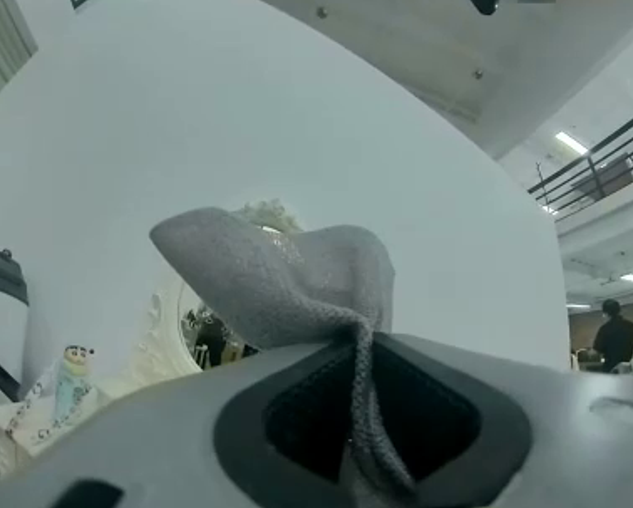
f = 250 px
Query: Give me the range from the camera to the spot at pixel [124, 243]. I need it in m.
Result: Approximately 0.868 m
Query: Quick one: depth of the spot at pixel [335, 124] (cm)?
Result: Approximately 116.6 cm
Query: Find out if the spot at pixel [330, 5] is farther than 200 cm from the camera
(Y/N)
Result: Y
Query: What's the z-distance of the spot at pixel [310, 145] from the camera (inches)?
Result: Approximately 43.7 in
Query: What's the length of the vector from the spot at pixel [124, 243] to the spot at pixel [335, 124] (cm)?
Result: Approximately 107.3 cm
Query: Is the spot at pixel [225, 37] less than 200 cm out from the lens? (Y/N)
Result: Y
